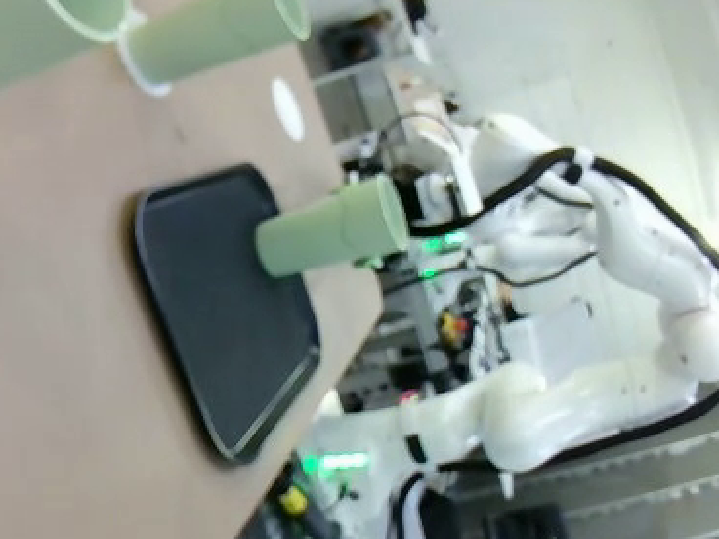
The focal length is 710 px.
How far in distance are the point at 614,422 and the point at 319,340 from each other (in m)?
0.483

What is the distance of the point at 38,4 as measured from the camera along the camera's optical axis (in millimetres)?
268

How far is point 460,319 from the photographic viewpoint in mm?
2774

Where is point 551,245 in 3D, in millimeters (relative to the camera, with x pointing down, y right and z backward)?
(-99, 725, -2632)

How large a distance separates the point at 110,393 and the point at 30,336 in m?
0.086

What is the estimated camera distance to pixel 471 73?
202.53 inches

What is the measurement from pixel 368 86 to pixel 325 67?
572 mm

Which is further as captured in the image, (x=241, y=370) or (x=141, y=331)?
(x=241, y=370)

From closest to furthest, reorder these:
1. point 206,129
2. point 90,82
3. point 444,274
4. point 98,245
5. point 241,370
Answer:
point 98,245
point 90,82
point 241,370
point 206,129
point 444,274

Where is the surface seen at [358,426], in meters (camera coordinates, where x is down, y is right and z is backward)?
(0.261, 0.000, -1.171)

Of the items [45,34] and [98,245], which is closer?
[45,34]

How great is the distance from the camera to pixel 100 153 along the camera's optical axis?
561 millimetres

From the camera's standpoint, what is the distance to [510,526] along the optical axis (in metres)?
3.629

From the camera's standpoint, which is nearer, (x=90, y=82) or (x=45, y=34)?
(x=45, y=34)

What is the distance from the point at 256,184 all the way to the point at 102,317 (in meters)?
0.381

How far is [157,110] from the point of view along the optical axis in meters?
0.679

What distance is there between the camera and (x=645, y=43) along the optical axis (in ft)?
15.698

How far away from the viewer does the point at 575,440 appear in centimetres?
104.5

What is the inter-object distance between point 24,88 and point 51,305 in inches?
6.67

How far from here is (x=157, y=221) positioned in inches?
24.06

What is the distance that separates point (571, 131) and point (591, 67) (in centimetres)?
50.4

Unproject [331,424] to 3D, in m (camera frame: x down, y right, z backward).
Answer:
(0.263, -0.046, -1.193)

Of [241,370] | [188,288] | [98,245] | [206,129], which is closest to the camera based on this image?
[98,245]
